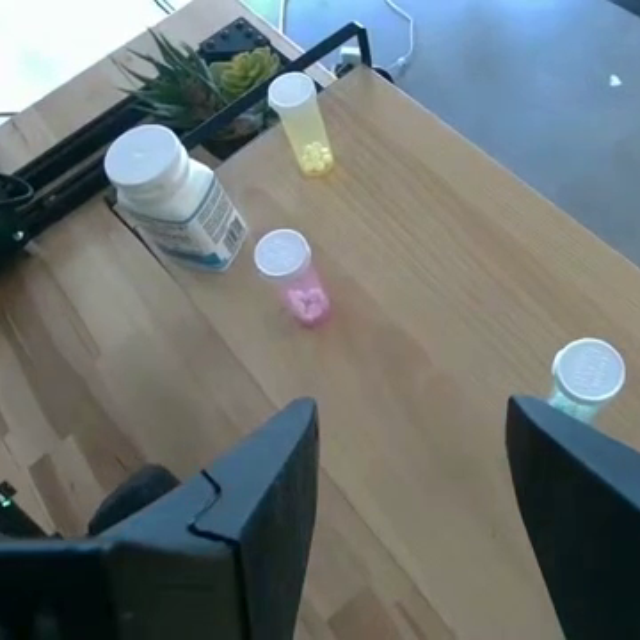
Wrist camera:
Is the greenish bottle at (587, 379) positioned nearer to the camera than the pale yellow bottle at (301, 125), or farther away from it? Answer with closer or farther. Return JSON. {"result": "closer"}
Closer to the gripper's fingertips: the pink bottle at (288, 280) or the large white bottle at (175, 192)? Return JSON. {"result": "pink bottle"}
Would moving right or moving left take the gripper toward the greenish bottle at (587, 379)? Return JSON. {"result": "right"}
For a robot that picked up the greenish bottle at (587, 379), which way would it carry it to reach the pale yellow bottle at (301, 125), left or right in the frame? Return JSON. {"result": "left"}
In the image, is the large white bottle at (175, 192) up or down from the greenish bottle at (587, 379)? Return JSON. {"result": "up"}
